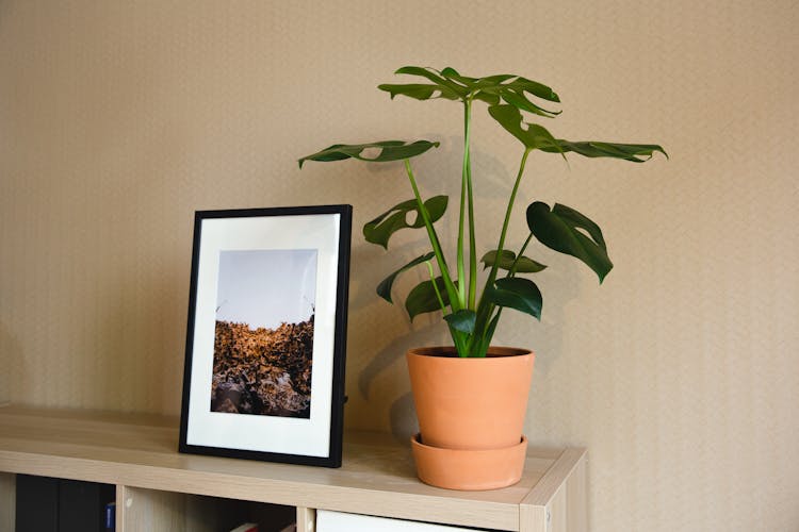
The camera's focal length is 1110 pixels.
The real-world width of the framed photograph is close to 0.2 m.
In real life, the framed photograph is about 0.3 m long.
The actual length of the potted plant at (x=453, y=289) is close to 0.5 m.
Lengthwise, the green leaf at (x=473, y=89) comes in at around 0.2 m.
